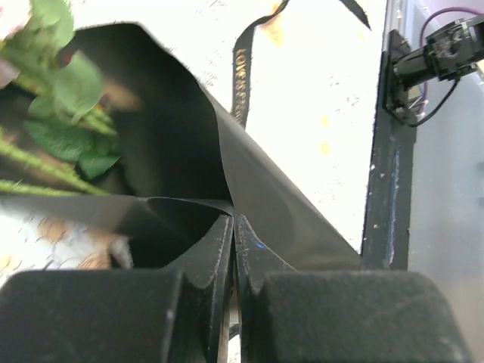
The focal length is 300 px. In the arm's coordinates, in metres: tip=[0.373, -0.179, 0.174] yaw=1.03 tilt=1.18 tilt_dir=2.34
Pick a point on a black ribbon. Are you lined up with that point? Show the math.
Black ribbon: pixel (243, 49)
Where the gripper would land if lowered vertically: (162, 231)
Error right in the picture ≈ 0.101 m
Error up in the picture ≈ 0.233 m
Picture right, in the arm's axes = (cos(yaw), sin(yaw)) = (cos(1.03), sin(1.03)) = (0.515, 0.857)
Picture up, in the arm's axes = (-sin(yaw), cos(yaw)) = (-0.857, 0.515)
Move = error right · picture right + error up · picture up = 0.101 · (0.515, 0.857) + 0.233 · (-0.857, 0.515) = (-0.148, 0.207) m
Target = tip + move = (0.373, -0.179) + (-0.148, 0.207) = (0.225, 0.028) m
Length of the move = √((-0.148)² + 0.207²) = 0.254 m
Lined up (within 0.02 m)? 0.254 ≥ 0.02, so no
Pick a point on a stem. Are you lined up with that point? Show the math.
Stem: pixel (42, 190)
Where the gripper would land if lowered vertically: (162, 231)
Error right in the picture ≈ -0.087 m
Error up in the picture ≈ 0.030 m
Picture right, in the arm's axes = (cos(yaw), sin(yaw)) = (cos(1.03), sin(1.03)) = (0.515, 0.857)
Picture up, in the arm's axes = (-sin(yaw), cos(yaw)) = (-0.857, 0.515)
Move = error right · picture right + error up · picture up = -0.087 · (0.515, 0.857) + 0.030 · (-0.857, 0.515) = (-0.071, -0.059) m
Target = tip + move = (0.373, -0.179) + (-0.071, -0.059) = (0.302, -0.238) m
Length of the move = √((-0.071)² + (-0.059)²) = 0.092 m
Lined up (within 0.02 m)? 0.092 ≥ 0.02, so no
